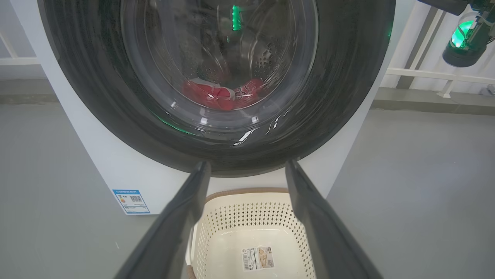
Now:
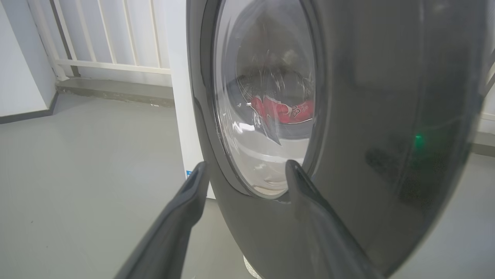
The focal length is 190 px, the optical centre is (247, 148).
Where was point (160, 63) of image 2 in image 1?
hidden
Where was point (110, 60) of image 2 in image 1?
[7, 54]
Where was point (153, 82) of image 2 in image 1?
hidden
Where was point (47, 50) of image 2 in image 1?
out of view
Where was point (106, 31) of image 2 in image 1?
out of view
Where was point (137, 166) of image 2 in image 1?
[54, 189]
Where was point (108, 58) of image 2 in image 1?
[4, 52]
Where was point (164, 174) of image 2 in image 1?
[92, 194]
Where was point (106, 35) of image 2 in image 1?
out of view
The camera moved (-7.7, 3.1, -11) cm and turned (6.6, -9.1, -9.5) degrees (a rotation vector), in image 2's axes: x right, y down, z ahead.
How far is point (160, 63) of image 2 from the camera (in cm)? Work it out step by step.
Match in image 1: hidden, so can't triangulate
Depth by eye ≈ 115.6 cm
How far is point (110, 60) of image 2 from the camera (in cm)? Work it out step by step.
Match in image 1: (7, 54)
Lens distortion: too large to triangulate
Depth by eye ≈ 118.2 cm
